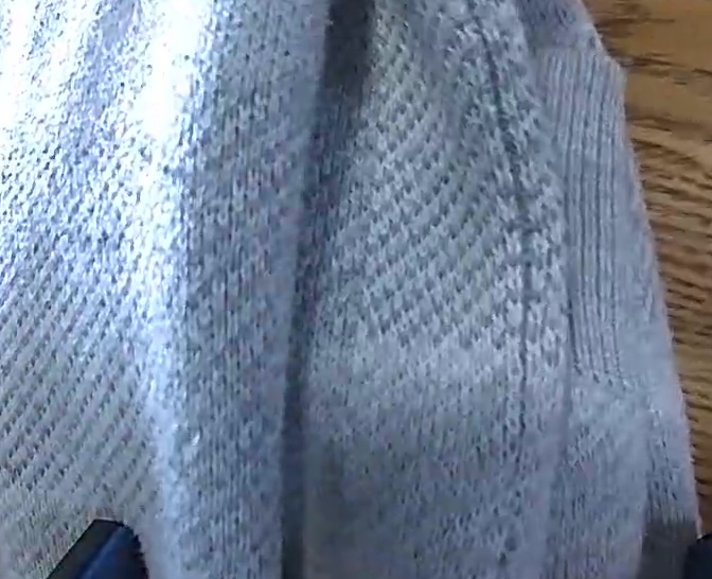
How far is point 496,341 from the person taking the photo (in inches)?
3.40

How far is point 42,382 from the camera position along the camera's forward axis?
115mm

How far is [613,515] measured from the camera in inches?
3.57

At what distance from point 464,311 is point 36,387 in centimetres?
8.3

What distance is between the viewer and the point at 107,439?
10.8cm

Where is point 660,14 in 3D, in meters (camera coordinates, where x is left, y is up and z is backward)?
(-0.081, 0.077, -0.153)

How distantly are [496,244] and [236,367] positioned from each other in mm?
42

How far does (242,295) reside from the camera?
95mm

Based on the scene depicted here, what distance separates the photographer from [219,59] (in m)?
0.093

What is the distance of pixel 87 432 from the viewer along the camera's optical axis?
0.111m

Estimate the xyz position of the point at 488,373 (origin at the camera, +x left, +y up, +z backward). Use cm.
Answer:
(-1.8, -1.1, -8.6)

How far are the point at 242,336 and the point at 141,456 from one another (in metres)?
0.030

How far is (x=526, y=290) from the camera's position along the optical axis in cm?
8.6

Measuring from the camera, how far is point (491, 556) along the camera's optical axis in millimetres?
85

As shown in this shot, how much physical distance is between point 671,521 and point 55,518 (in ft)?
0.381

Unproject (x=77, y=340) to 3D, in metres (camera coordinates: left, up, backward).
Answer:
(0.051, -0.009, -0.111)

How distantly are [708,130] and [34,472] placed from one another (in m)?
0.170
